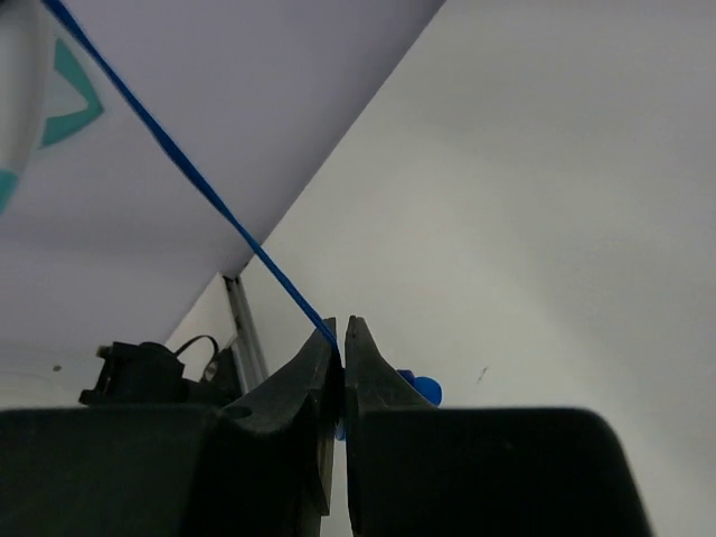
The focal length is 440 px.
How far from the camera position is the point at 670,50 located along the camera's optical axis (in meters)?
0.306

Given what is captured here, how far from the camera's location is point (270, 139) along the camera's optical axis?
0.662 m

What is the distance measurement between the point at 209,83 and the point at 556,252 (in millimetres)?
514

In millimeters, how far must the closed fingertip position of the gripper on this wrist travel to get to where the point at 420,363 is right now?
210

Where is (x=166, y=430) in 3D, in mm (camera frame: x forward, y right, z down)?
(33, -14, 12)

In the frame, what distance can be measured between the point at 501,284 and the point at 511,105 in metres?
0.182

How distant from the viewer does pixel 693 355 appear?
21.9 centimetres

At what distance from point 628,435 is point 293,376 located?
209 millimetres

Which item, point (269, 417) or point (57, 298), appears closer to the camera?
point (269, 417)

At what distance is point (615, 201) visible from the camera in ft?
0.937

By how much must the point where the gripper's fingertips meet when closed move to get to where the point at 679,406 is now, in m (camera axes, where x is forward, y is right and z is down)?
(0.064, 0.161, 0.047)

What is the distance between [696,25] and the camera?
301 millimetres

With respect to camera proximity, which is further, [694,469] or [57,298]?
[57,298]

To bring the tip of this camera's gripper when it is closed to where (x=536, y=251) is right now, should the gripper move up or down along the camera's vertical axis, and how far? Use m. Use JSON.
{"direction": "up", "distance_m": 0.034}

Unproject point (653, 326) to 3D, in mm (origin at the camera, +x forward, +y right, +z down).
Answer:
(237, 159, 29)

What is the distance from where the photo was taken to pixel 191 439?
0.032 meters

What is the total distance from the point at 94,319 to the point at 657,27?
79.6cm

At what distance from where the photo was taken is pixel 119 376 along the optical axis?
422 millimetres

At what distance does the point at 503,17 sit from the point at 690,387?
0.422m

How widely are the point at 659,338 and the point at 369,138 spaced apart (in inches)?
16.76

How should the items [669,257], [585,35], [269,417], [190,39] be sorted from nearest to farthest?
[269,417], [669,257], [585,35], [190,39]

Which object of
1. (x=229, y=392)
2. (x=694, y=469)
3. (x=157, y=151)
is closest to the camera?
(x=694, y=469)

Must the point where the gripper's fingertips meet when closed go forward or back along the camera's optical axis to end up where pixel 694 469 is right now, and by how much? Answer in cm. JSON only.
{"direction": "forward", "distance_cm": 5.1}

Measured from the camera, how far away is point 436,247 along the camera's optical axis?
39.1 cm

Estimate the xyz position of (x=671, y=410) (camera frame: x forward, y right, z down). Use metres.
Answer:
(0.215, 0.153, 0.068)

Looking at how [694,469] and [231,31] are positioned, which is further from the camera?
[231,31]

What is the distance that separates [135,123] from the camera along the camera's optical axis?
59.3 centimetres
